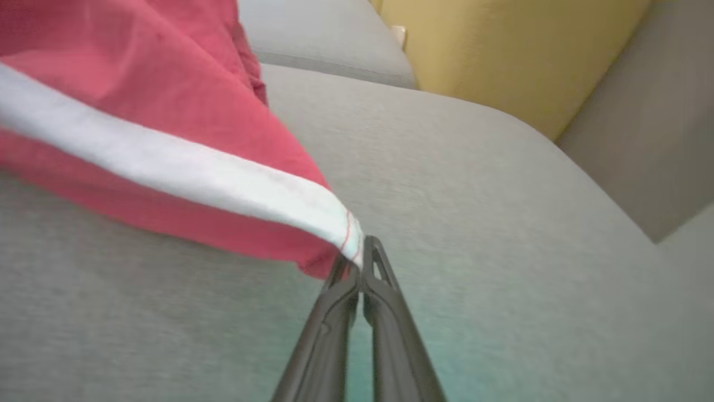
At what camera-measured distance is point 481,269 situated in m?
0.17

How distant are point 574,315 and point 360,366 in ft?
0.46

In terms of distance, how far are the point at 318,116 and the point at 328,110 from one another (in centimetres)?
1.9

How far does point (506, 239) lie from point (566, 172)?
18.2 centimetres

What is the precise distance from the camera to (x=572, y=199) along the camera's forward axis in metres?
0.26

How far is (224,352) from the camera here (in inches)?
4.58

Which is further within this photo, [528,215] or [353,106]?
[353,106]

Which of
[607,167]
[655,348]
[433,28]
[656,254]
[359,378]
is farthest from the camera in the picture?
[433,28]

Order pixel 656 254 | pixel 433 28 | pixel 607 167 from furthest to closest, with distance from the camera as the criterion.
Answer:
pixel 433 28 → pixel 607 167 → pixel 656 254

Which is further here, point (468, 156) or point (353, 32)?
point (353, 32)

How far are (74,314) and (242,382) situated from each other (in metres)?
0.08

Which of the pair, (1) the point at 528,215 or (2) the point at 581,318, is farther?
(1) the point at 528,215

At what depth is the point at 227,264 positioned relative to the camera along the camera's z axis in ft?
0.45

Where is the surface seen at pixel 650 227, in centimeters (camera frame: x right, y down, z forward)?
(62.4, 0.8, 55.9)

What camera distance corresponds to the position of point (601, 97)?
1.717 feet

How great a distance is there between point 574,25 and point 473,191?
0.46 meters

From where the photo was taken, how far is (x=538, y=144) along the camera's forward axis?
1.137 ft

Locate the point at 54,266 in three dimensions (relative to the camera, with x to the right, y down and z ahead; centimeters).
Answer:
(-13.9, 2.0, 12.0)

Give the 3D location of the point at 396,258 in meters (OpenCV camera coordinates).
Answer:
(0.023, 0.021, 0.163)

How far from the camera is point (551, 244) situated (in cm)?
20.3

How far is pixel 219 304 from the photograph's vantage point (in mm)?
127

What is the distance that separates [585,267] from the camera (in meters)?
0.20

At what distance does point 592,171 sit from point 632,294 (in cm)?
47.0
